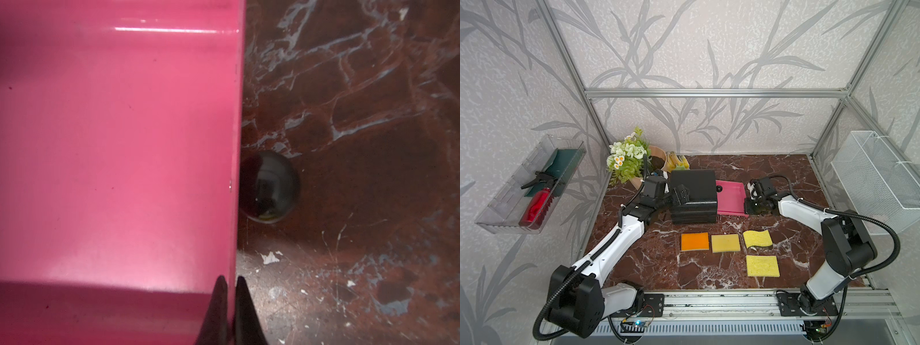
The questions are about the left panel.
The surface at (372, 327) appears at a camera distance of 0.122 m.
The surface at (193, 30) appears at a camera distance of 0.133 m.
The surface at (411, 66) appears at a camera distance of 0.117 m.
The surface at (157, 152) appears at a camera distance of 0.130 m.
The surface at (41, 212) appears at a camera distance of 0.130 m.
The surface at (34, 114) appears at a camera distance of 0.134 m.
